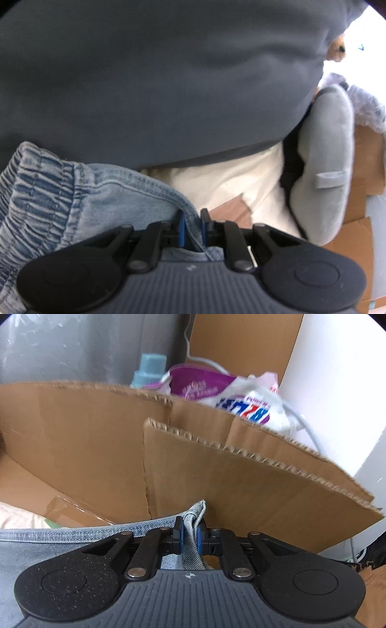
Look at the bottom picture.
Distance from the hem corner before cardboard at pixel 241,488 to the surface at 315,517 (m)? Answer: 0.077 meters
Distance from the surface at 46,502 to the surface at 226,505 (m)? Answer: 0.350 meters
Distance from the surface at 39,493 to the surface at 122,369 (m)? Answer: 0.306 meters
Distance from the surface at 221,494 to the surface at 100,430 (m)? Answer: 0.139 meters
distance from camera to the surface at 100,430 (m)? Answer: 0.170 meters
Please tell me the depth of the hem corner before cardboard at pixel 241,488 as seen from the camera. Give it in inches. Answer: 5.0 inches
